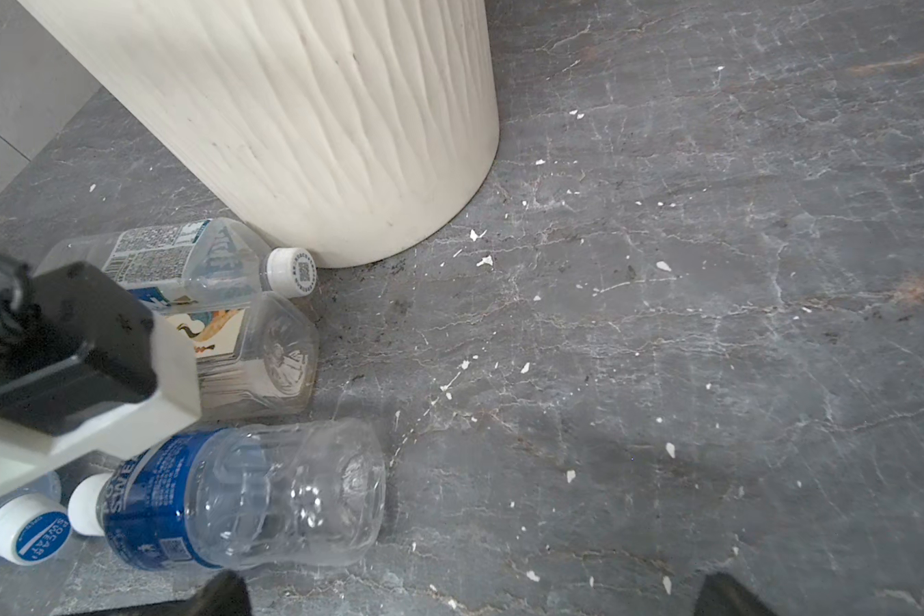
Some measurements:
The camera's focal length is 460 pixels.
Q: Would a person facing the camera see the white cap @ 27,532 to the right of the white-capped bottle @ 200,265?
A: yes
Q: Which way do you tap the white-capped bottle @ 200,265, right or left in this view, to close the gap between it and the white cap @ 27,532?
A: left
Q: Suppose you tipped the photo onto its side so its top edge faced right. Which of the white-capped bottle @ 200,265 or the blue-labelled bottle @ 219,510 would sit nearer the right edge?
A: the white-capped bottle
